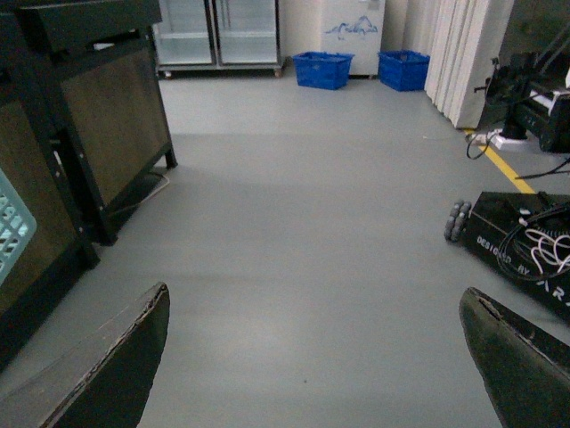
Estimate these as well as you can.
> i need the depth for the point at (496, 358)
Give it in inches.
3.3 in
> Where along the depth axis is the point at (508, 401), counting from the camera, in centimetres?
8.1 cm
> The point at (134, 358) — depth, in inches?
3.1 in
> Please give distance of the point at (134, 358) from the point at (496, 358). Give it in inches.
3.3 in
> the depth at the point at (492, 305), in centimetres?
8.7 cm
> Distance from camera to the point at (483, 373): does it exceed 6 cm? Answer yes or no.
Yes
